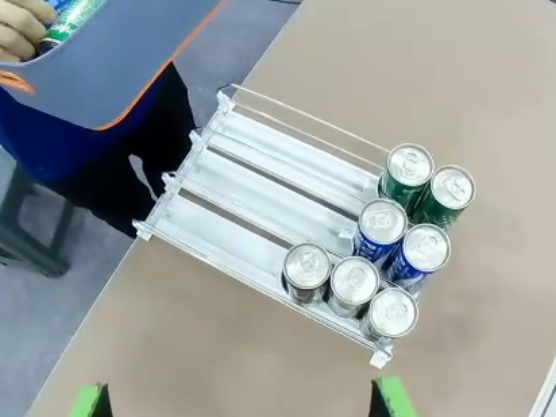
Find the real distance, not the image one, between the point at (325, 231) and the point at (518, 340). That's roughly 12.0 inches.
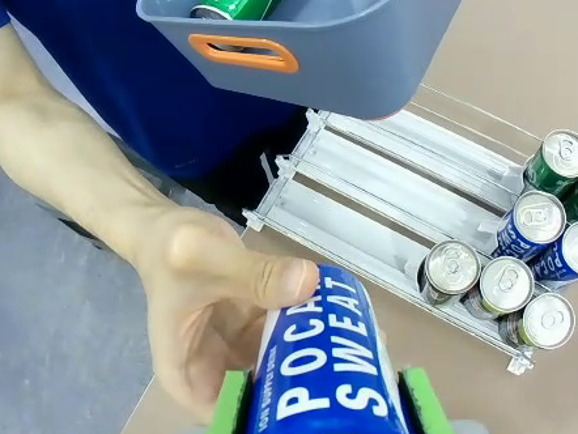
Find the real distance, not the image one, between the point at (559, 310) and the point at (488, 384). That's roughly 6.1 inches.
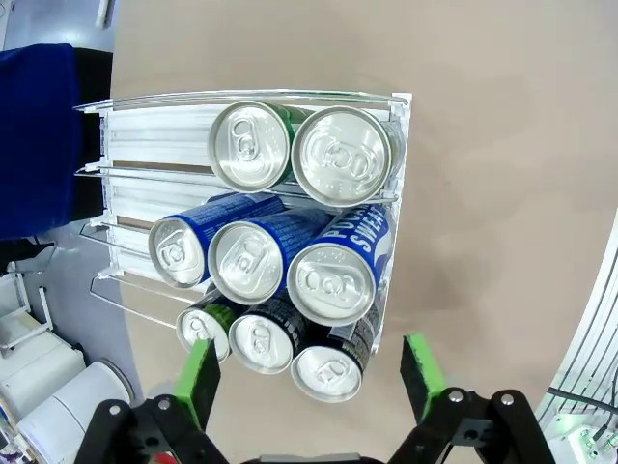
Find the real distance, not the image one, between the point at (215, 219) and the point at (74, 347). That's roughly 108.3 inches.
